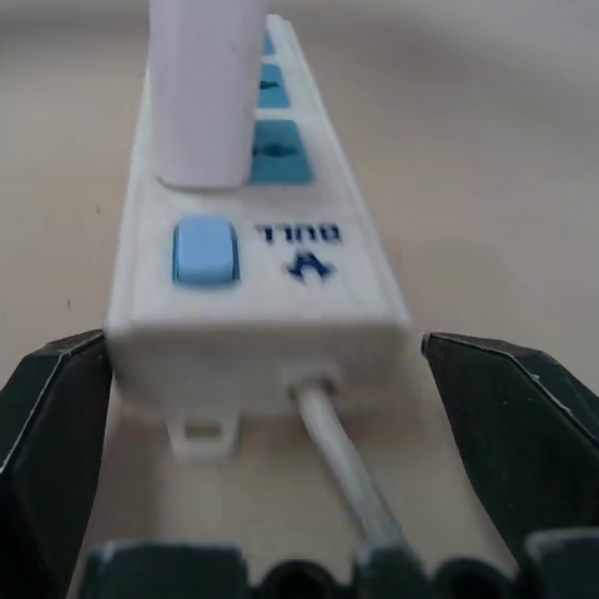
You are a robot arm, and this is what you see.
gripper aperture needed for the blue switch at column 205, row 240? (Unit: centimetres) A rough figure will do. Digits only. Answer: 1
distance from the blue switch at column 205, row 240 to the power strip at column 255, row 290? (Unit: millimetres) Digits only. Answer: 13
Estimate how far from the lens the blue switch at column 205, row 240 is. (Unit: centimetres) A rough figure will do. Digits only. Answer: 9
